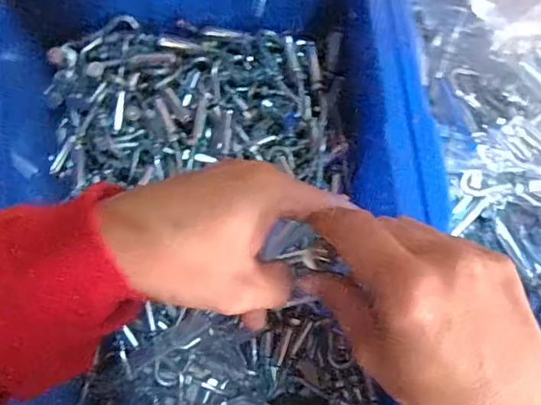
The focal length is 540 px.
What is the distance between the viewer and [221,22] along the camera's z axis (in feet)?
1.638

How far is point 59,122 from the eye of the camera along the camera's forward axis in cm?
46.8

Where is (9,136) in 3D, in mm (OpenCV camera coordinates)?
(-203, -50, 429)

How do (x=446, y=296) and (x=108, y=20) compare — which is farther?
(x=108, y=20)

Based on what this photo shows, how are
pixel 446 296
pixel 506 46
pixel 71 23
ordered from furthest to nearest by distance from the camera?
pixel 71 23 → pixel 506 46 → pixel 446 296

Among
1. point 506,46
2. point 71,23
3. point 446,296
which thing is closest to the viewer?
point 446,296

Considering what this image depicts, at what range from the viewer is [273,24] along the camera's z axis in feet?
1.658

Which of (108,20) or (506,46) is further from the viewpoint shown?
(108,20)

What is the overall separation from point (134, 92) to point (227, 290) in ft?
0.923

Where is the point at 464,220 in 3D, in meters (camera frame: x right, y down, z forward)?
(0.170, 0.017, 0.474)

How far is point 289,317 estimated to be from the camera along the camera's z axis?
44.5cm

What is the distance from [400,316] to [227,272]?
82 mm

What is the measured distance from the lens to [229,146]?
46.5 centimetres

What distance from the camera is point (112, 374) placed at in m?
0.455

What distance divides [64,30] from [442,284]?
1.232ft

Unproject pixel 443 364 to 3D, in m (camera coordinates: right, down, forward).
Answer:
(0.074, 0.069, 0.225)

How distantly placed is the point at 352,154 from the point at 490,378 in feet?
0.864

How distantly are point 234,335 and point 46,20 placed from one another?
29.4cm

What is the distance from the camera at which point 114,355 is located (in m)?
0.458

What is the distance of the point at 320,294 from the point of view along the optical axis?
289 mm

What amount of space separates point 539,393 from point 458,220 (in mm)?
259

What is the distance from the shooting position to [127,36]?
0.479m
